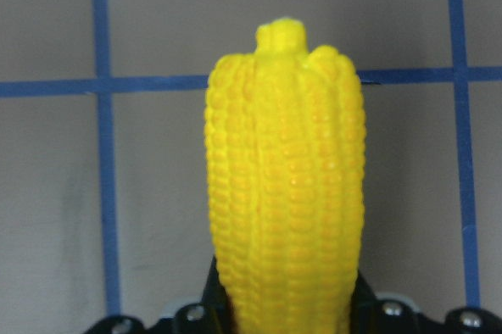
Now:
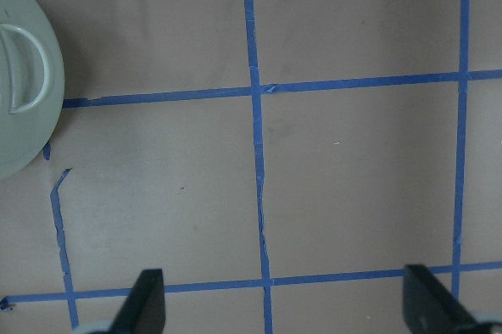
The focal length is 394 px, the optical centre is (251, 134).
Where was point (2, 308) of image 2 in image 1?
out of view
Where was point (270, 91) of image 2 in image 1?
out of view
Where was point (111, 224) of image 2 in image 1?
out of view
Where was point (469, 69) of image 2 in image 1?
out of view
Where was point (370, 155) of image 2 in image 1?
out of view
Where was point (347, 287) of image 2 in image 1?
out of view
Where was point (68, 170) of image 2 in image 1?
out of view
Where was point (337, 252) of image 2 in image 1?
out of view
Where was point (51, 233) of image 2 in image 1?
out of view
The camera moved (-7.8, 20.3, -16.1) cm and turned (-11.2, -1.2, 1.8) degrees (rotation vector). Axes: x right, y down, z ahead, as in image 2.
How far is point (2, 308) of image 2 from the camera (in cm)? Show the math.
Match in image 1: out of view, so can't triangulate
Depth ≈ 48.8 cm
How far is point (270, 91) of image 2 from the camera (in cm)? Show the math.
Match in image 1: out of view, so can't triangulate
Depth ≈ 44.5 cm
